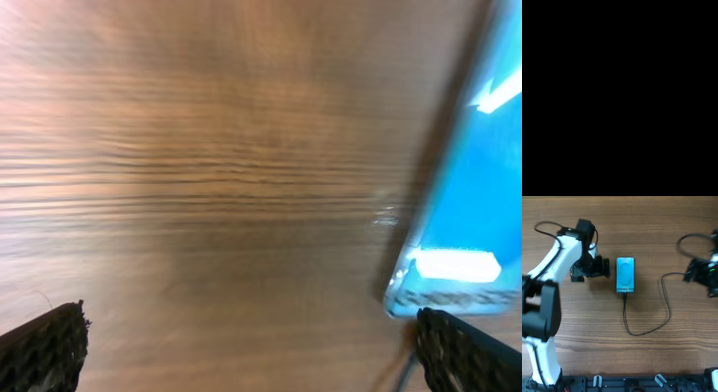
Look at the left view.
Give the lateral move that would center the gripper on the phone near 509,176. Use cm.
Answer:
Just about 9.5cm right.
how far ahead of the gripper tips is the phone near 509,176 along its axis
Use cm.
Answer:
5.2cm or so.
